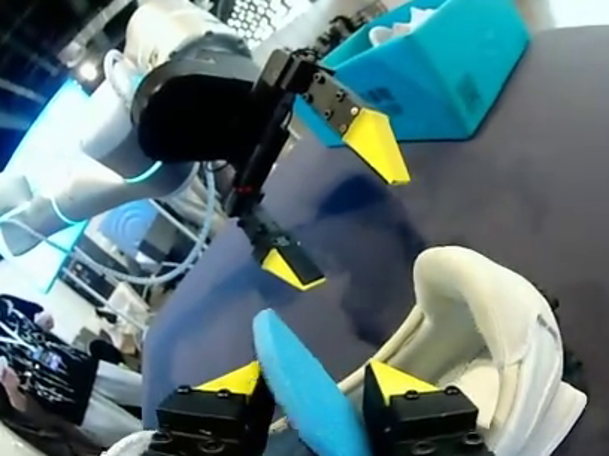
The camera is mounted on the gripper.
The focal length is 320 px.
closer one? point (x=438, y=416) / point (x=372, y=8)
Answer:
Point (x=438, y=416).
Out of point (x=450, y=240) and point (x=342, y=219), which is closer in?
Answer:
Point (x=450, y=240).
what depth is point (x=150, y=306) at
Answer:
Approx. 173.2 in.
